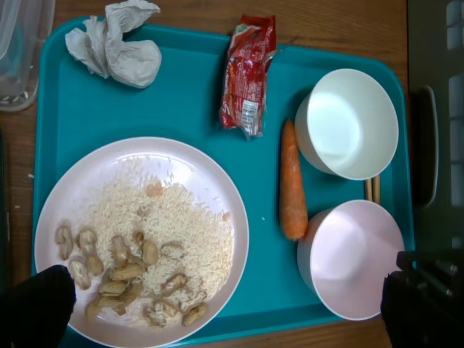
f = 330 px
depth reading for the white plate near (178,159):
0.311 metres
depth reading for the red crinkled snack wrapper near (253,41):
0.338 metres
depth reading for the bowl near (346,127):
0.382 metres
